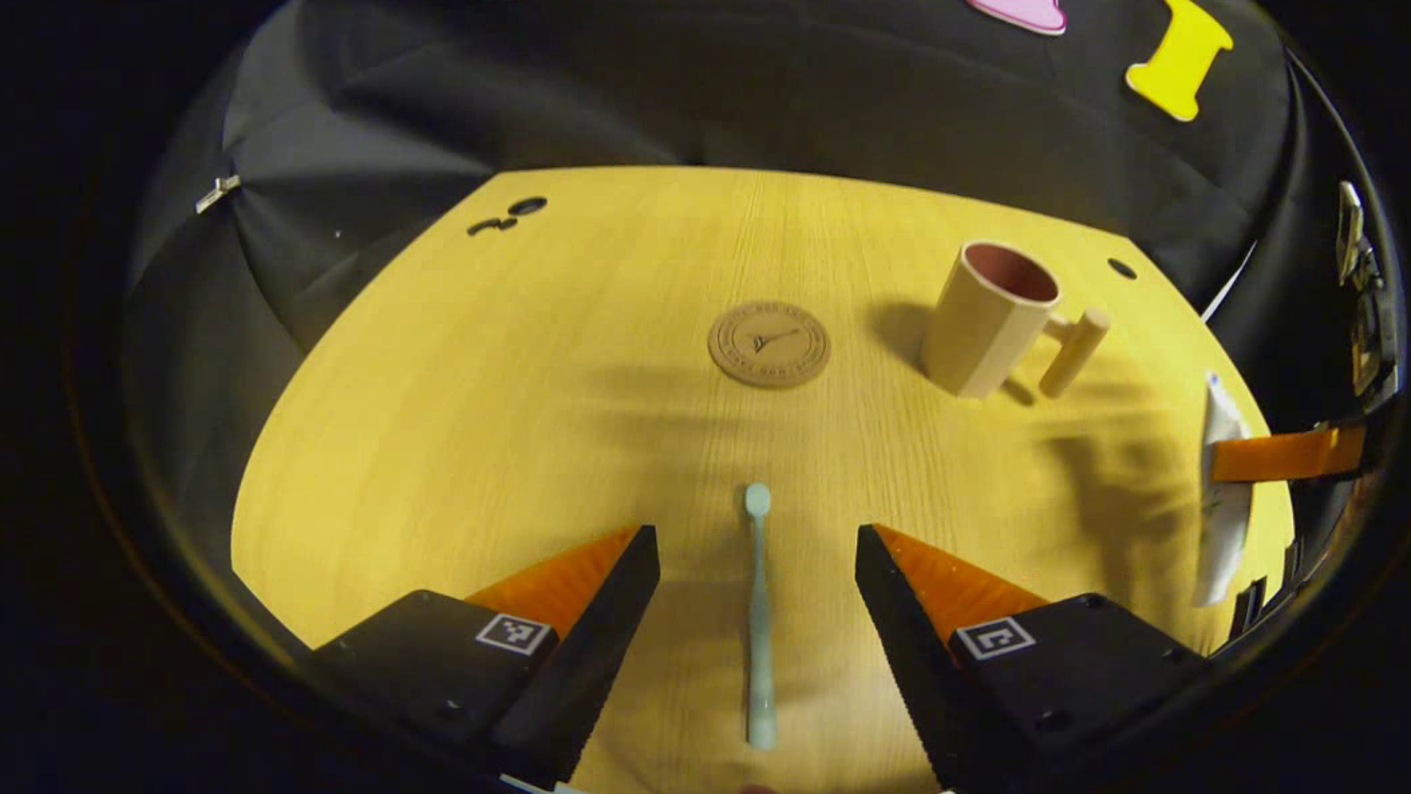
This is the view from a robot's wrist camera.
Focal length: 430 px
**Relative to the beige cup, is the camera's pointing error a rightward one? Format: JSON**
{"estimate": "no"}

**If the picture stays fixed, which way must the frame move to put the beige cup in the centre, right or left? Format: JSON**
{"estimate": "right"}

